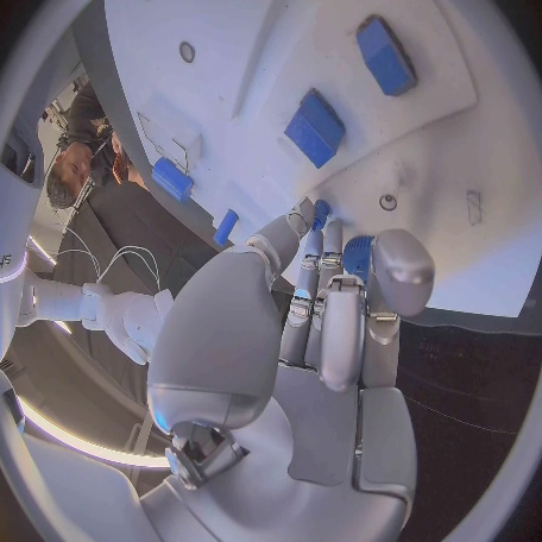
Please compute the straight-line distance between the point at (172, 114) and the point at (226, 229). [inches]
The point at (172, 114) and the point at (226, 229) are 4.7 in apart.
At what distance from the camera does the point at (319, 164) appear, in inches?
The distance between the lens and the point at (319, 164) is 2.5 in.
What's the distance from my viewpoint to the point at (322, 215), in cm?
The point at (322, 215) has a depth from the camera of 11.1 cm.
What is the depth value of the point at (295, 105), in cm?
Looking through the camera, the point at (295, 105) is about 6.4 cm away.
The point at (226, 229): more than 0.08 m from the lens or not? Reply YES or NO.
YES
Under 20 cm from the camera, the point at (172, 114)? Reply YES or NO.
YES
